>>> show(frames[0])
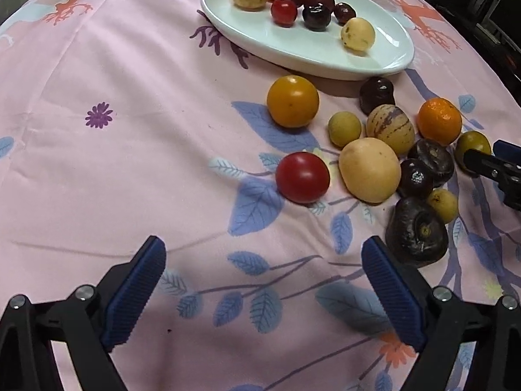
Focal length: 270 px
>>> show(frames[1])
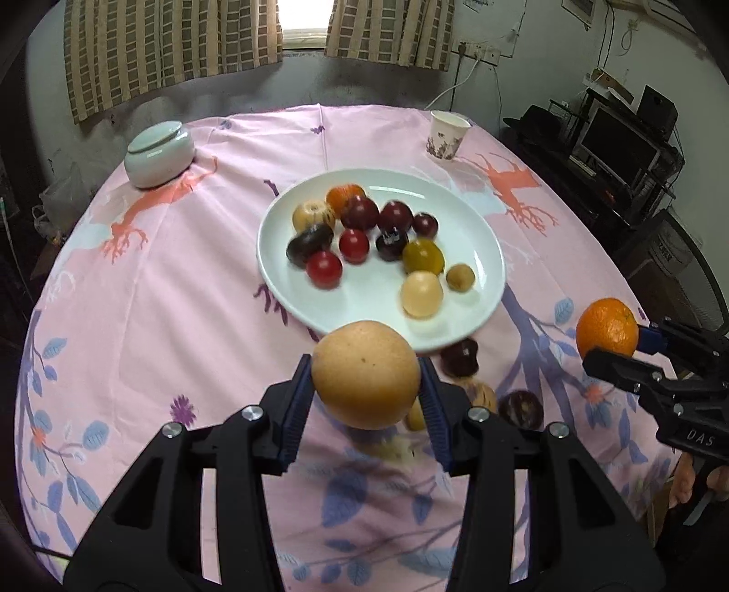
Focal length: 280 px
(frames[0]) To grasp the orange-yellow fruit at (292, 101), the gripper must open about 38 mm.
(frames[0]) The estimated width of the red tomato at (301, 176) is 32 mm.
